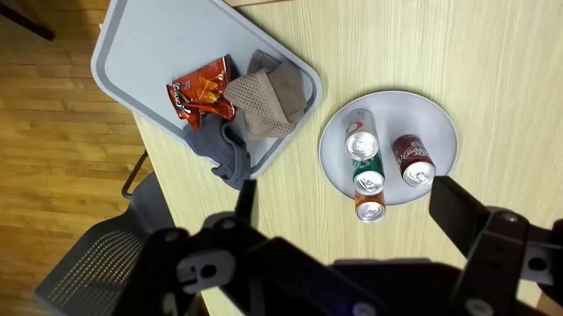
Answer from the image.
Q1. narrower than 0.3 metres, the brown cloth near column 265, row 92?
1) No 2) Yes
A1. 2) Yes

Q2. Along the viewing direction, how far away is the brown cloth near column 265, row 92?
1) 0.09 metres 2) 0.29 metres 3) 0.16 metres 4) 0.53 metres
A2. 4) 0.53 metres

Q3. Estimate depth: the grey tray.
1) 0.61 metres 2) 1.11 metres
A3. 1) 0.61 metres

